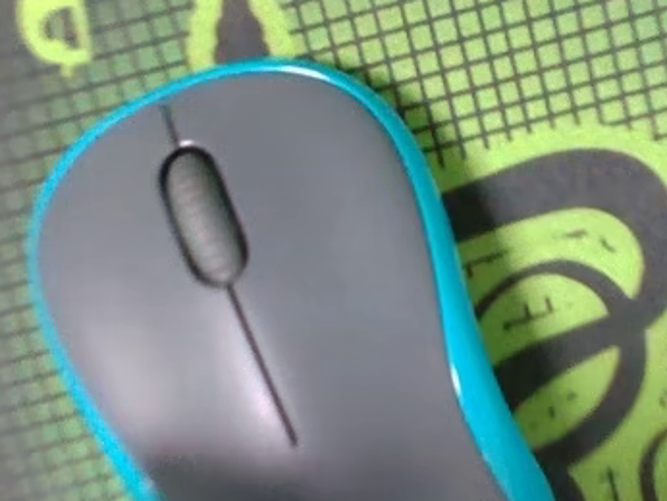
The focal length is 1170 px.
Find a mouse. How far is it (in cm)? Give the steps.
Position in the image: (288, 390)
Endpoints: (111, 458), (470, 314)
Span in the image = sqrt((470 - 111)**2 + (458 - 314)**2) = 387 px
True span ~ 4.8 cm
Distance = focal length * true span / span in the image = 1170 * 4.8 / 387 = 14.5 cm
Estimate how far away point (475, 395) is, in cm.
14.2
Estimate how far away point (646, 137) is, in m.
0.162
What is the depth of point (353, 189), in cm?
13.9
